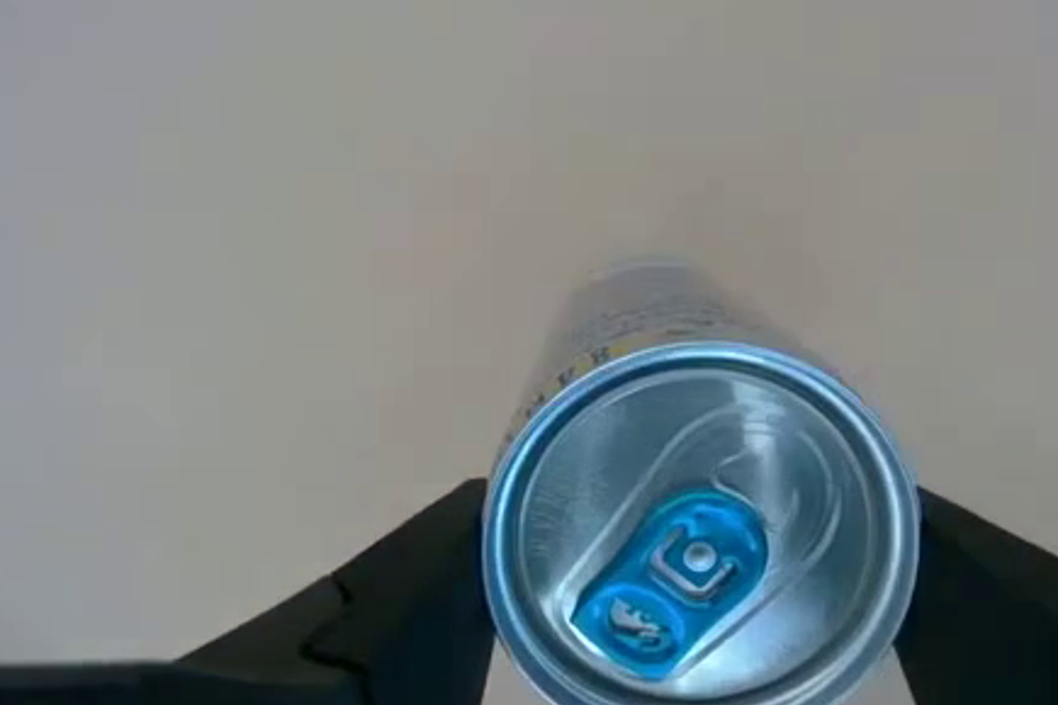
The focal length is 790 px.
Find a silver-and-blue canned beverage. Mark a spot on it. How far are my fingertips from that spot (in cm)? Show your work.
Where the fingertips would meet: pixel (695, 515), depth ≈ 10.9 cm
Silver-and-blue canned beverage: pixel (701, 514), depth ≈ 9.3 cm
Ahead = object depth - fingertip depth = 9.3 - 10.9 = -1.6 cm
Right of the fingertips ≈ -0.1 cm
Down from the fingertips ≈ -0.3 cm
Straight-line distance = sqrt(ahead^2 + right^2 + down^2) = sqrt((-1.6)^2 + (-0.1)^2 + (-0.3)^2) = 1.6 cm
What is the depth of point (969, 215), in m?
0.225
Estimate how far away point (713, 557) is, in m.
0.094
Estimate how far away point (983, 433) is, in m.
0.227
